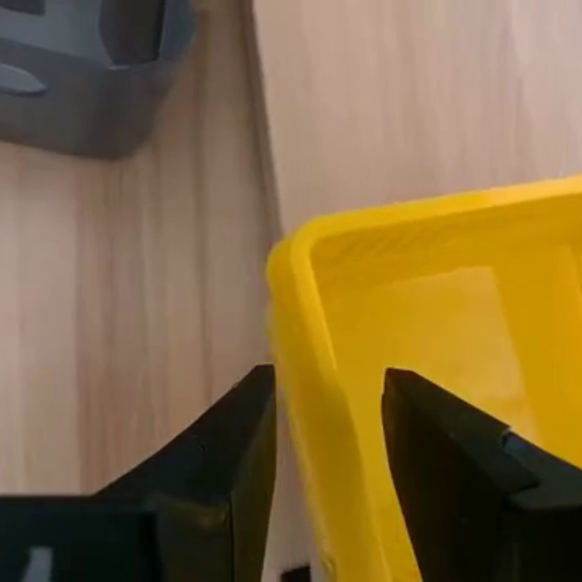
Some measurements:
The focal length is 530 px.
The camera is separated from the yellow basket at (548, 324) by 194 mm.
To line up with the yellow basket at (548, 324), the gripper must shift right.
